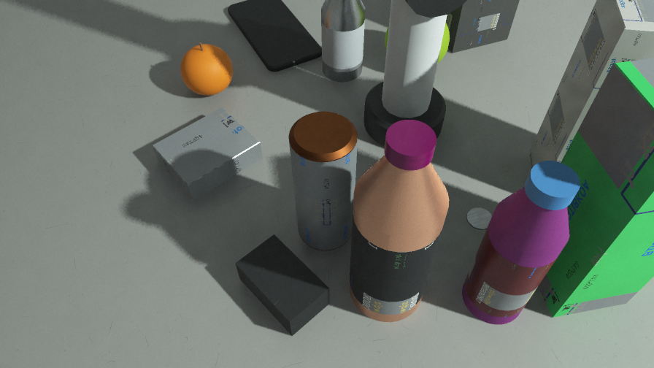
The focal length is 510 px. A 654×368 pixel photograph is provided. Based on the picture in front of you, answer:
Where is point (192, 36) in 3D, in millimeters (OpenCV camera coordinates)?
(-182, -199, 690)

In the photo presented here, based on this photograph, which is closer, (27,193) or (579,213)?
(579,213)

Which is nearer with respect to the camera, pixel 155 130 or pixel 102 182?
pixel 102 182

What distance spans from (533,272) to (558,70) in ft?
1.224

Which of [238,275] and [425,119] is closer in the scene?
[238,275]

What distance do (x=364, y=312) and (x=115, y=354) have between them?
209 millimetres

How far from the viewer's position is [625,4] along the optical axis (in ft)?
1.219

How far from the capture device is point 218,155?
0.521 m

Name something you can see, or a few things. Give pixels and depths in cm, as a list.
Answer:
- phone (274, 33): 67.8 cm
- coin (479, 218): 49.7 cm
- block (283, 284): 42.5 cm
- can (323, 177): 39.0 cm

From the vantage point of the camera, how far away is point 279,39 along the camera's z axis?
2.202 feet

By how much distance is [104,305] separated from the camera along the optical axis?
44.7 cm

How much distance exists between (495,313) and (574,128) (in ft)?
0.554

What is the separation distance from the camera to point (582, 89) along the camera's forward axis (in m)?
0.420

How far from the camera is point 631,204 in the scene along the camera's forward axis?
317 mm

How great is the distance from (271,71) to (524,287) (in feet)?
1.324

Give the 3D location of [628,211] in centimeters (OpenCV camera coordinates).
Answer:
(19.0, 1.7, 32.0)

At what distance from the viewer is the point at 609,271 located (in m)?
0.378

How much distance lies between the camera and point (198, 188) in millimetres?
509
